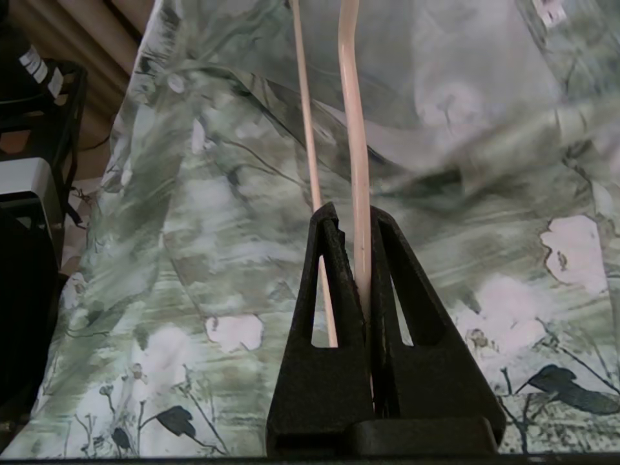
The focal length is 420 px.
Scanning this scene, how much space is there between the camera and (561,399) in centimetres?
17.3

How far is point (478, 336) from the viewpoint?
20.6cm

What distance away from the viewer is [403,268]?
10.5cm

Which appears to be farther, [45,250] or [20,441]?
[45,250]

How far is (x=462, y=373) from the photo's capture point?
7.5cm

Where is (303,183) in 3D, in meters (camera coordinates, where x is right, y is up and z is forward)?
(-0.005, 0.037, 0.316)

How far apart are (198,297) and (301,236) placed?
0.275ft

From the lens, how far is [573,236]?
8.00 inches

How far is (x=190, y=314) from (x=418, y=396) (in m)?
0.239

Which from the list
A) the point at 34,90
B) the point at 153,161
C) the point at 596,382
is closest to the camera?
the point at 596,382

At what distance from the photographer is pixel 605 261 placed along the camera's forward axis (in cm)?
19.1

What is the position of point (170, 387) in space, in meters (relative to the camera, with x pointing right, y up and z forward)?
(-0.087, -0.096, 0.258)

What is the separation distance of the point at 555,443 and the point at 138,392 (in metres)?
0.233

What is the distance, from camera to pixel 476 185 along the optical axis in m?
0.247

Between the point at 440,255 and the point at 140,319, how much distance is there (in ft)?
0.721

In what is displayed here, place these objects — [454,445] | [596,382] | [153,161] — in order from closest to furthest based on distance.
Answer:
[454,445], [596,382], [153,161]

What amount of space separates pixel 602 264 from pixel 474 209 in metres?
0.071

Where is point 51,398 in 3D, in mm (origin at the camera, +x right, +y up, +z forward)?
(-208, -133, 336)

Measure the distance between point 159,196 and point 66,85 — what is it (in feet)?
1.151

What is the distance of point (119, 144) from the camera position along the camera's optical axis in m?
0.451

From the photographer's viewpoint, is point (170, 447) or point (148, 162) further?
point (148, 162)

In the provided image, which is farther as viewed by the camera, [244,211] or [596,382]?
[244,211]

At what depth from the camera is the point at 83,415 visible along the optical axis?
297 millimetres
